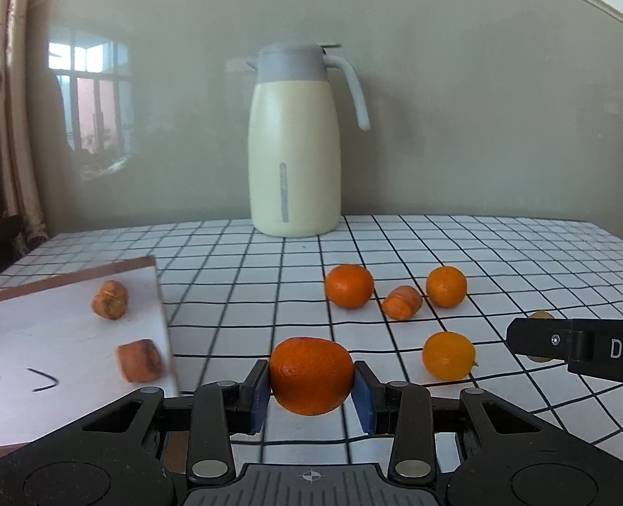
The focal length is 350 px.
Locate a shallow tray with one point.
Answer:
[11, 363]

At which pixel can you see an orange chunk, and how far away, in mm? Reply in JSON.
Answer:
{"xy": [401, 302], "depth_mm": 270}

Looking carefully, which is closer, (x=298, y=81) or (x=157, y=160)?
(x=298, y=81)

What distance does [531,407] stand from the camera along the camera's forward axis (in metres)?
0.177

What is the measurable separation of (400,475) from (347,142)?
558 mm

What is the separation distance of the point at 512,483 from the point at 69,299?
0.352 metres

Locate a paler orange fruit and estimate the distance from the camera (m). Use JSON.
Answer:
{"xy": [448, 356], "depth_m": 0.202}

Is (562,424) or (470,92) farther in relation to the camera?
(470,92)

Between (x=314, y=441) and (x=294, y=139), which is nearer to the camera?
(x=314, y=441)

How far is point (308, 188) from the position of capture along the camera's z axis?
451 millimetres

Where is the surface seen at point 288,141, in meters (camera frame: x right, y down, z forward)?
(-0.030, -0.143, 0.429)

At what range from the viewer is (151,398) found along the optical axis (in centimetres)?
8.3

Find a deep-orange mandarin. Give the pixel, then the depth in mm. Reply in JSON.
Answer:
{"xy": [310, 375], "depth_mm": 126}

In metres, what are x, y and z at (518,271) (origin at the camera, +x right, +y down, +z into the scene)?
(0.250, 0.017, 0.366)

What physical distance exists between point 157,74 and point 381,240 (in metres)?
0.475

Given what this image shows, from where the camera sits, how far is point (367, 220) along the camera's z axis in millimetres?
544

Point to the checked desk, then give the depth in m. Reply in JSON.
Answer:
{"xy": [520, 262], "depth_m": 0.394}

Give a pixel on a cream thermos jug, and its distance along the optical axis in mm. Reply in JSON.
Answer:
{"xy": [295, 150], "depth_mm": 433}

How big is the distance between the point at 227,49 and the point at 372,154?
30.9 centimetres

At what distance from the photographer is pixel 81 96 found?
507mm

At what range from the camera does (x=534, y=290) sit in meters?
0.324

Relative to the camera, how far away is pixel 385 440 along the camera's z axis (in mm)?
169

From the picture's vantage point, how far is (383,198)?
1.953ft
